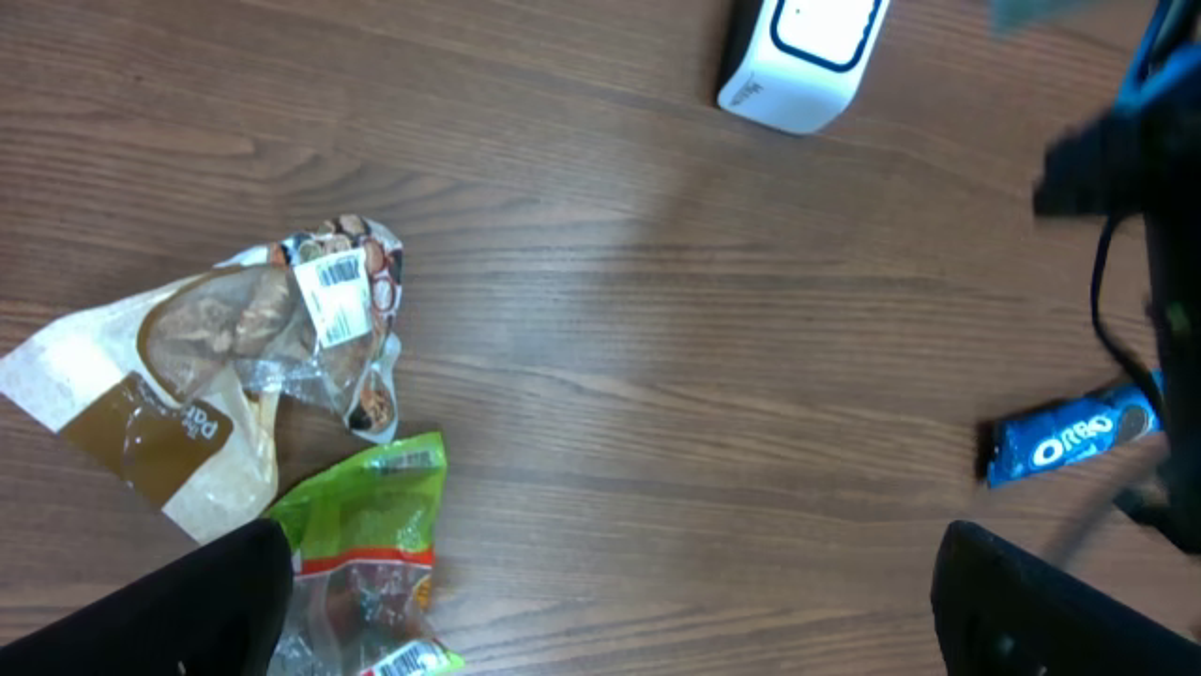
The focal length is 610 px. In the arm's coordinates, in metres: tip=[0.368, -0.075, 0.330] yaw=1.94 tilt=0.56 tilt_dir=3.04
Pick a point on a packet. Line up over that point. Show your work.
Packet: at (152, 376)
Where the gripper would land: (464, 405)
Error right in the picture: about -0.173 m
Error up in the picture: about 0.019 m
Picture right, in the arm's axes = (cos(yaw), sin(yaw)) = (cos(1.94), sin(1.94)) = (-0.361, 0.933)
Picture up, in the arm's axes = (-sin(yaw), cos(yaw)) = (-0.933, -0.361)
Move = error right * picture right + error up * picture up = -0.173 * (-0.361, 0.933) + 0.019 * (-0.933, -0.361) = (0.045, -0.168) m
New position = tip + move = (0.368, -0.075) + (0.045, -0.168) = (0.413, -0.243) m
Distance to move = sqrt(0.045^2 + (-0.168)^2) = 0.174 m
Lined up before the move (within 0.02 m)? 0.174 >= 0.02, so no
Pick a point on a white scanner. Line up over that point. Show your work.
White scanner: at (802, 40)
Where the gripper would land: (464, 405)
Error right in the picture: about 0.216 m
Error up in the picture: about 0.254 m
Picture right, in the arm's axes = (cos(yaw), sin(yaw)) = (cos(1.94), sin(1.94)) = (-0.361, 0.933)
Picture up, in the arm's axes = (-sin(yaw), cos(yaw)) = (-0.933, -0.361)
Move = error right * picture right + error up * picture up = 0.216 * (-0.361, 0.933) + 0.254 * (-0.933, -0.361) = (-0.315, 0.110) m
New position = tip + move = (0.368, -0.075) + (-0.315, 0.110) = (0.053, 0.035) m
Distance to move = sqrt((-0.315)^2 + 0.110^2) = 0.334 m
Lined up before the move (within 0.02 m)? 0.334 >= 0.02, so no
